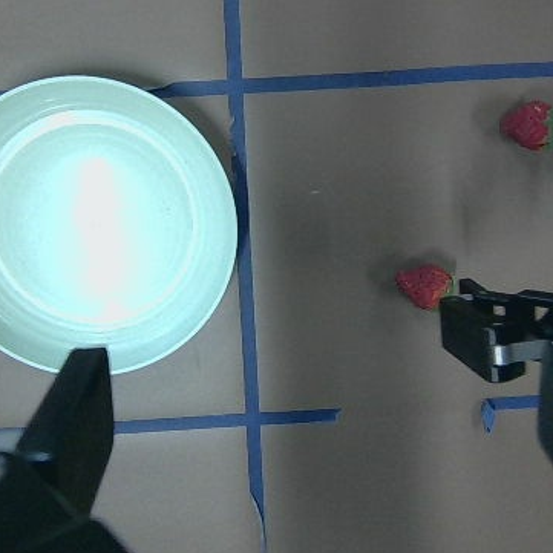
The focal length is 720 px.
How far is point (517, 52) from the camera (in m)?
0.471
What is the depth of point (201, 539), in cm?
53.3
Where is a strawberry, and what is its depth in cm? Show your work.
Location: (429, 282)
Edges: (409, 298), (439, 268)
Size in pixels = sqrt((439 - 409)**2 + (298 - 268)**2) = 42 px
Actual size ~ 2.9 cm
Distance = focal length * actual size / size in pixels = 720 * 2.9 / 42 = 49.7 cm
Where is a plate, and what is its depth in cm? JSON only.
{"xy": [85, 216], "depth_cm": 47.8}
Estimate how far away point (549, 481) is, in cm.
53.3
